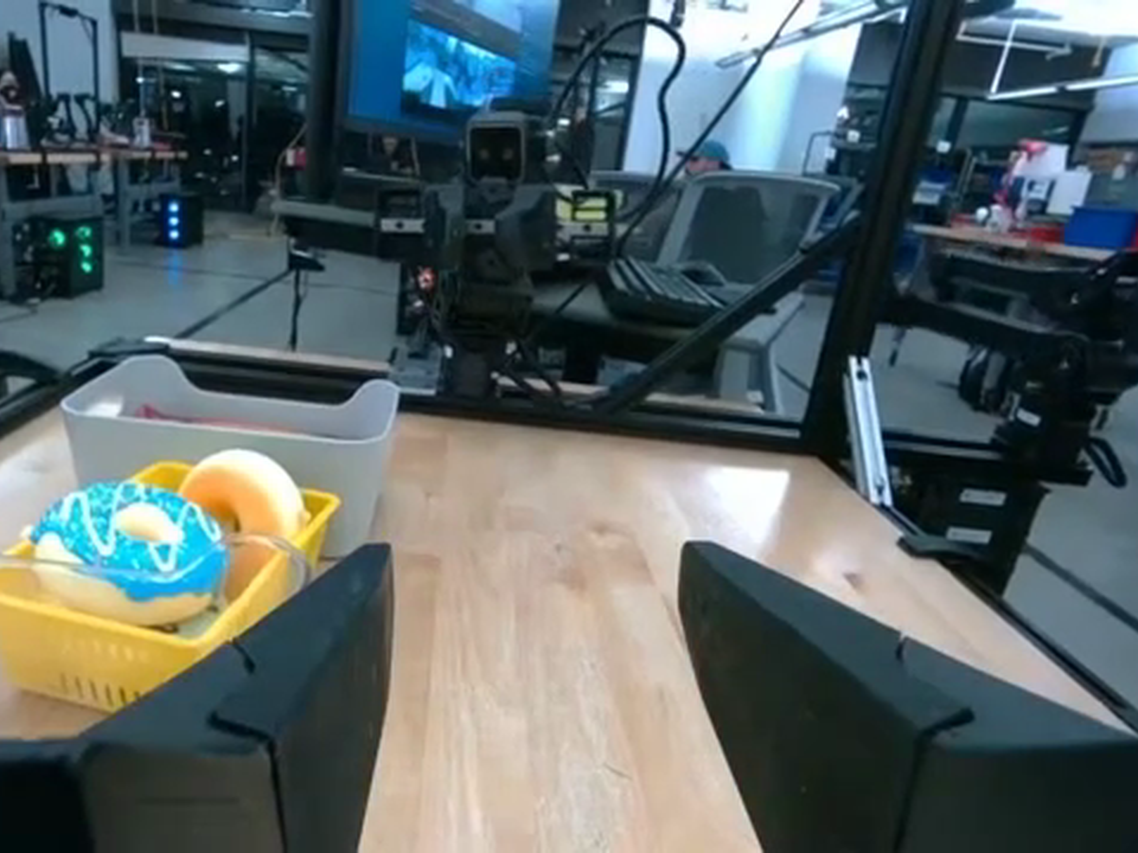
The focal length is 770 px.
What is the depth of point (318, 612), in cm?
8.2
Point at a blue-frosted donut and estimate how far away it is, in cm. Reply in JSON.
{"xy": [160, 567], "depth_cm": 32.5}
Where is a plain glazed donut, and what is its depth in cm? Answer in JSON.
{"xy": [238, 484], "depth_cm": 39.6}
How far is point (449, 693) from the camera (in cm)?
37.2
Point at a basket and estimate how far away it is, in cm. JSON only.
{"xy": [81, 659], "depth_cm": 31.6}
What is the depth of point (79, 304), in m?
4.238
